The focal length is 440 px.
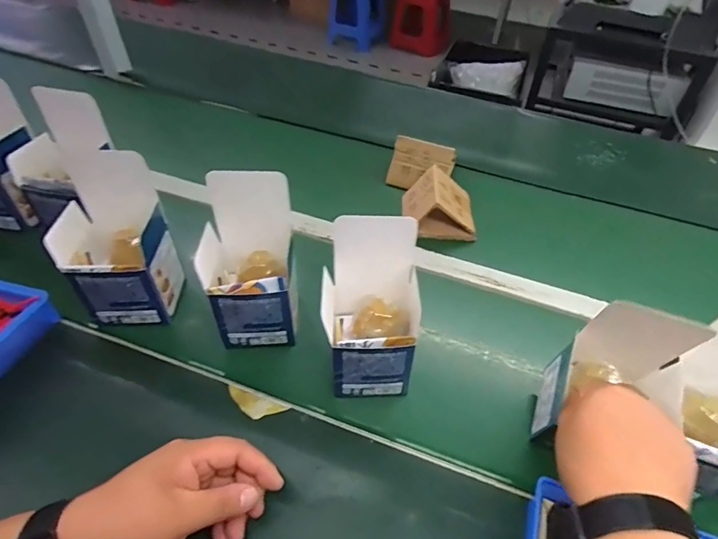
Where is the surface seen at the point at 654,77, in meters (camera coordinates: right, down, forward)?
(1.270, -0.825, 1.763)

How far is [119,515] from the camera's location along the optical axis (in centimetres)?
32.1

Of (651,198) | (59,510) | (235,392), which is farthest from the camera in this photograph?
(651,198)

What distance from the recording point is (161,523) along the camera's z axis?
0.32 m

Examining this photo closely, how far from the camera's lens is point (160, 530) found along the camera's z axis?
0.32 metres

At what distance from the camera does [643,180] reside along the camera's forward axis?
827 millimetres

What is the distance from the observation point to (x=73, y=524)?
0.32 m

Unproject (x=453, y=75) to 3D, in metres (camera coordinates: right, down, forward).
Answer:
(0.559, -1.135, 2.511)

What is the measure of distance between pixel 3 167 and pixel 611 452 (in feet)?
2.34

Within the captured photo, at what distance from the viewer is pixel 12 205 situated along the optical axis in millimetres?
614

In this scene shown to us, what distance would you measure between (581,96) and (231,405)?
216.1 centimetres

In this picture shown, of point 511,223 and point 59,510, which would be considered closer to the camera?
point 59,510

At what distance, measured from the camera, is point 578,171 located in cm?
86.5

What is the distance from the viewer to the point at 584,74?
6.261 feet

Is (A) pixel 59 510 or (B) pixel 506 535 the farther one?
(B) pixel 506 535

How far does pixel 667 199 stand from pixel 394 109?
2.107 feet

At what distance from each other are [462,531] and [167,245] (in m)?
0.44

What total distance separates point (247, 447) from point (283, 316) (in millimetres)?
155

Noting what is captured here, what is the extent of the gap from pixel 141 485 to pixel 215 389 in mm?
156

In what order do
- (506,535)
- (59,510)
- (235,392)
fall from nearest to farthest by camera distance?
(59,510), (506,535), (235,392)

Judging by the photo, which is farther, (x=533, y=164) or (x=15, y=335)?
(x=533, y=164)

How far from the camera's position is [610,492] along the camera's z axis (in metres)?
0.26

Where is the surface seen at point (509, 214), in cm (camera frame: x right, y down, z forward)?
(29.2, -10.7, 82.1)
